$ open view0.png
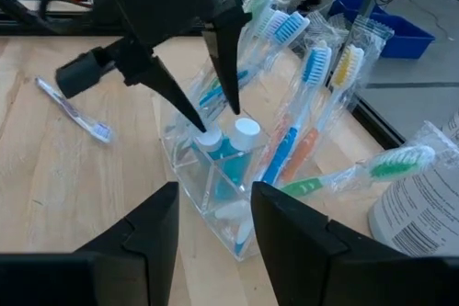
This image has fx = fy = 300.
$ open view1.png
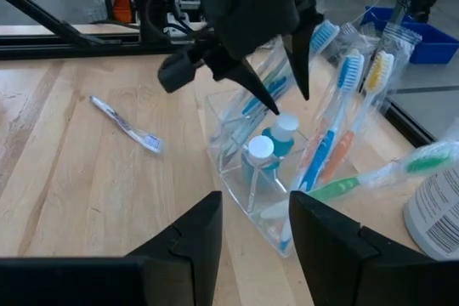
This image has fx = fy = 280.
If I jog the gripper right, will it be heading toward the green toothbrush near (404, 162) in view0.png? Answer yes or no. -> Yes.
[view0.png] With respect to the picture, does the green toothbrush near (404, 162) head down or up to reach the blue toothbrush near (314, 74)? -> Up.
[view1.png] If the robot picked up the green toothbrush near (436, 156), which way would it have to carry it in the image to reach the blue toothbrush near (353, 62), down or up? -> Up.
